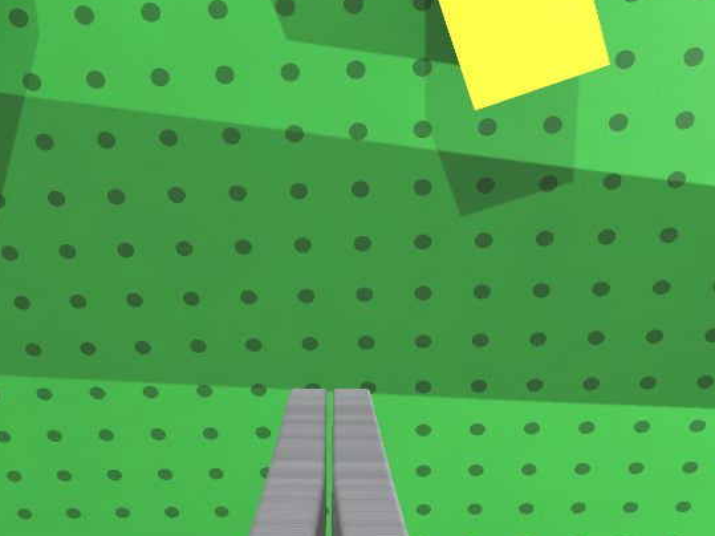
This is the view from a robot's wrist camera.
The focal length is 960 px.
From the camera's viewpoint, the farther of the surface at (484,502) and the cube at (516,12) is the surface at (484,502).
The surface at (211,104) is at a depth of two hundred sixty-nine millimetres.
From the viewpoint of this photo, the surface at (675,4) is two hundred fifty-four millimetres away.
